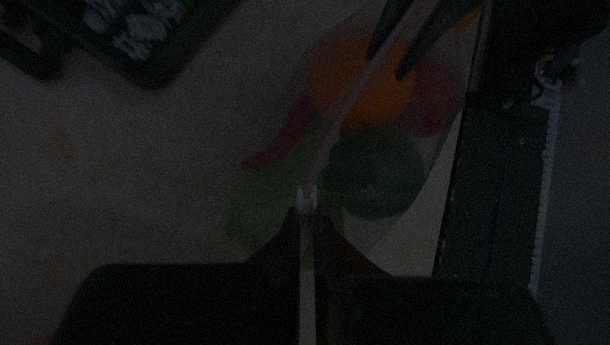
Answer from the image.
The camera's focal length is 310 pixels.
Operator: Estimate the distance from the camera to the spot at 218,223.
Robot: 0.348 meters
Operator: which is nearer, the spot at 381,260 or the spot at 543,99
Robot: the spot at 381,260
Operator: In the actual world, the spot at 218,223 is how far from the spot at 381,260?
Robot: 0.193 meters
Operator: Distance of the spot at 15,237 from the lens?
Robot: 0.322 meters
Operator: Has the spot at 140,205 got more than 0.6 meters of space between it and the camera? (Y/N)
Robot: N
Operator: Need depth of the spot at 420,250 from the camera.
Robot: 0.371 meters
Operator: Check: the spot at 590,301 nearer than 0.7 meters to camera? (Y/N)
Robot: Y
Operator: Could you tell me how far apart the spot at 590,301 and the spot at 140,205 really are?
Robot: 0.547 meters
